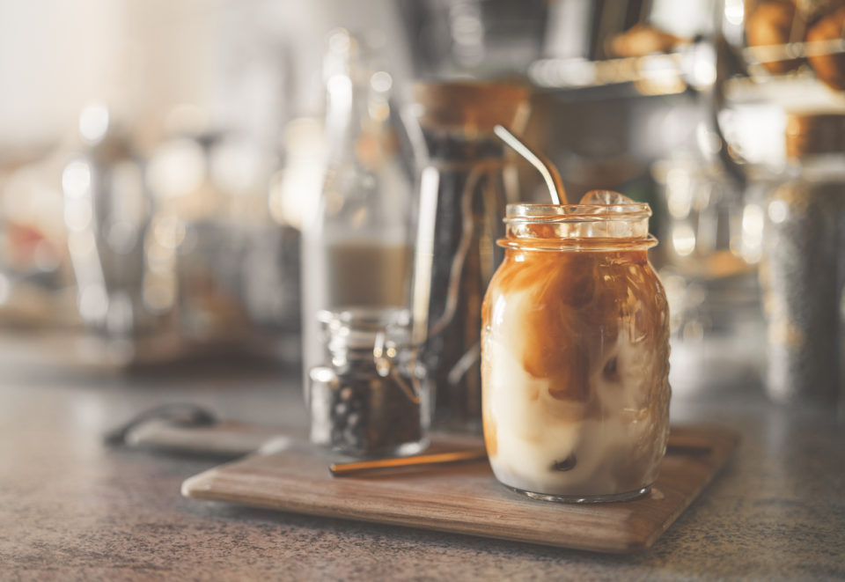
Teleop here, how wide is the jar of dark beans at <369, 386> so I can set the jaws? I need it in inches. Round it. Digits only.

2

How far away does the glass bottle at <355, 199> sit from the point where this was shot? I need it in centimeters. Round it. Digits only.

78

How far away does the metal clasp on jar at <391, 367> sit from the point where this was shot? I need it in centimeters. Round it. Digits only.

60

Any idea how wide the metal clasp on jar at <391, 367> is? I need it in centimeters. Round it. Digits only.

2

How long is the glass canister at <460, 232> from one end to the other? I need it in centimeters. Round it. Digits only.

18

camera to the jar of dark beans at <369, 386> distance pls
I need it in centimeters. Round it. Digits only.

59

